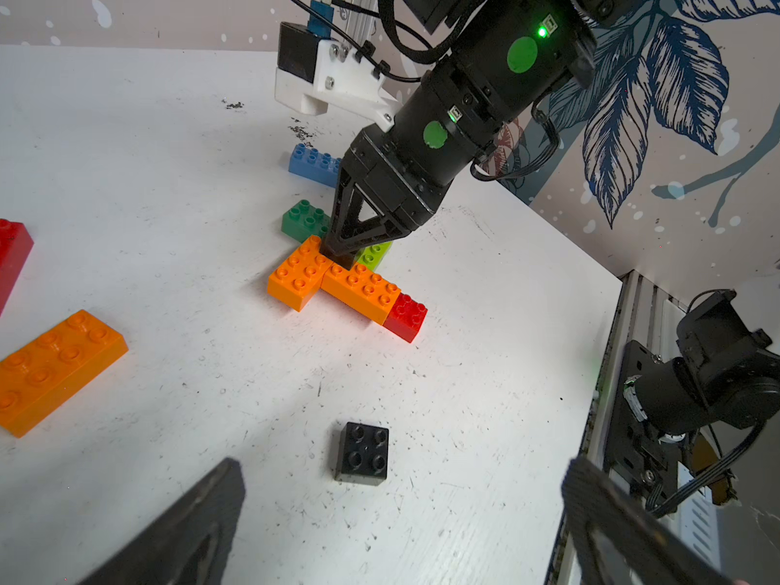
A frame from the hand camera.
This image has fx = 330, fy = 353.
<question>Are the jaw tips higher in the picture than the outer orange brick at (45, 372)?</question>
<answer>No.</answer>
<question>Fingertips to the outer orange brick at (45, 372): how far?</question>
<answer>My estimate: 220 millimeters.</answer>
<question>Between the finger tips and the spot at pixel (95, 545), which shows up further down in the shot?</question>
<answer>In the shot, the spot at pixel (95, 545) appears further down.</answer>
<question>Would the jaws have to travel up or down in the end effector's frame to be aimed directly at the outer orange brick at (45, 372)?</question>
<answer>Move down.</answer>
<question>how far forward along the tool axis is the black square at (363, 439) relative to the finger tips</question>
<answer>The black square at (363, 439): 96 millimeters.</answer>
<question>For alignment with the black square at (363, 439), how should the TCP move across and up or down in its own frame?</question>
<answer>Shift 27 millimeters left and 104 millimeters down.</answer>
